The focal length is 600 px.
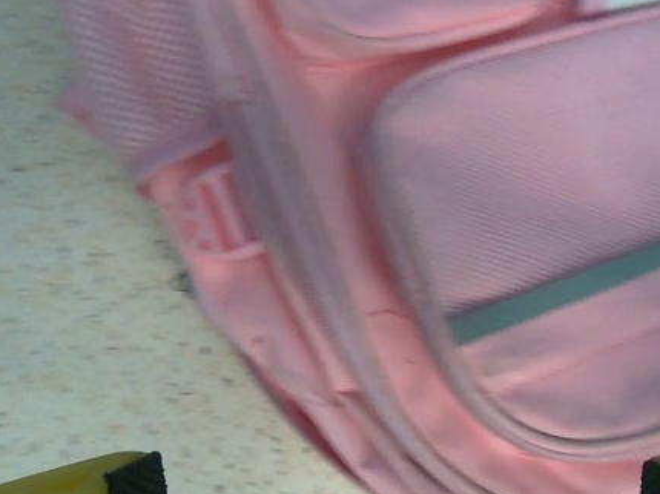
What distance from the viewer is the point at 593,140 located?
21.0 centimetres

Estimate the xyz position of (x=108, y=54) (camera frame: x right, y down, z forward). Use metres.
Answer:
(-0.073, -0.064, 0.207)

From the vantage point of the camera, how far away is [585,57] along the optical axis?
0.721ft

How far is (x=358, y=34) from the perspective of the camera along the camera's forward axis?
0.20 metres

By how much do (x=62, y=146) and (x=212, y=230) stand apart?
87 mm

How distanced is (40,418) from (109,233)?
0.07 meters

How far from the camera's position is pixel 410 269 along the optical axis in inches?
7.46

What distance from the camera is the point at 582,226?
0.20 metres

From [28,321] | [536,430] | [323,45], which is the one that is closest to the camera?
[536,430]

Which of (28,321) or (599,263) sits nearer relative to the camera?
(599,263)

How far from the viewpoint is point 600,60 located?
22.0cm

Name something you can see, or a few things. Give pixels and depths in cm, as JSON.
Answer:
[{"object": "student bag", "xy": [590, 158], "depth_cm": 20.7}, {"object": "table", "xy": [22, 283], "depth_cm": 23.6}]

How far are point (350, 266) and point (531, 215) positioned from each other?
0.209 feet

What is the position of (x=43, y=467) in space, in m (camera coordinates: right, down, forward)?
(-0.105, 0.081, 0.226)

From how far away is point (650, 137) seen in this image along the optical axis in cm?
21.5

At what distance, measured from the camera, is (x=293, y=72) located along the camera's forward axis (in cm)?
20.1

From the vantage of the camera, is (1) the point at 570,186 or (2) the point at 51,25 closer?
(1) the point at 570,186

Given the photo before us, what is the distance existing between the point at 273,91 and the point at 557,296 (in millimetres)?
115
